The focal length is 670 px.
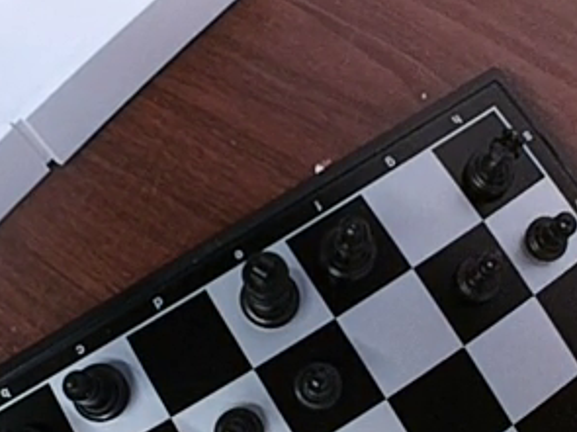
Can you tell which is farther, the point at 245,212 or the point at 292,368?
the point at 245,212

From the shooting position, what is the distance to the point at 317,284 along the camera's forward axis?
221 mm

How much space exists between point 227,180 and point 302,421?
3.75 inches

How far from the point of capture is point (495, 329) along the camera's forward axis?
21.6 cm

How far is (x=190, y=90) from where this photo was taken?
0.265 meters

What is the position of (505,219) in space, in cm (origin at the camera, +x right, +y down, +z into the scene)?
(7.7, 0.1, 22.8)

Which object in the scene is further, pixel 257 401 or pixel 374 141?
pixel 374 141

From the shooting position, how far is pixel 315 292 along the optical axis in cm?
22.1

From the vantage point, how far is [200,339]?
21.6 cm

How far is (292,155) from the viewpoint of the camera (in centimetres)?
25.5

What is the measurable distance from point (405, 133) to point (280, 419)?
0.361 feet

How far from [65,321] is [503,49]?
0.210 metres

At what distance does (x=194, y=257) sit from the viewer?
22.6cm

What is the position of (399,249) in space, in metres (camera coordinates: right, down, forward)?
(0.038, 0.011, 0.225)

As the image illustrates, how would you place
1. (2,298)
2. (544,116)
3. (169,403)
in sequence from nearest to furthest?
(169,403) → (2,298) → (544,116)

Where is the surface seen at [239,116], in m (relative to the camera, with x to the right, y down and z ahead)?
(-0.019, -0.039, 0.261)

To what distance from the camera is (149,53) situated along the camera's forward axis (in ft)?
0.825

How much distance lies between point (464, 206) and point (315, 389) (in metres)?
0.084

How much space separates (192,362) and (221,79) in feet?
0.384

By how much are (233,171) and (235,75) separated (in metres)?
0.043

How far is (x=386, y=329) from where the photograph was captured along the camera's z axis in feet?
0.710

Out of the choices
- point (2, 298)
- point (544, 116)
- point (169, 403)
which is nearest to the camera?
point (169, 403)

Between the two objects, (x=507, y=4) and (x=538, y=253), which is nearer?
(x=538, y=253)
